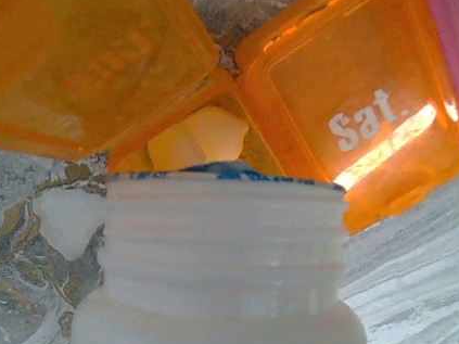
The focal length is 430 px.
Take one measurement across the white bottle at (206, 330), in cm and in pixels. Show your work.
Real size ≈ 4.2 cm
Edge pixels: (73, 330), (362, 330)
Size in the image = 362 - 73 = 289 px
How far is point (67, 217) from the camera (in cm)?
10.1
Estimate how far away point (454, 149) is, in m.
0.074
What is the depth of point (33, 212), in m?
0.100
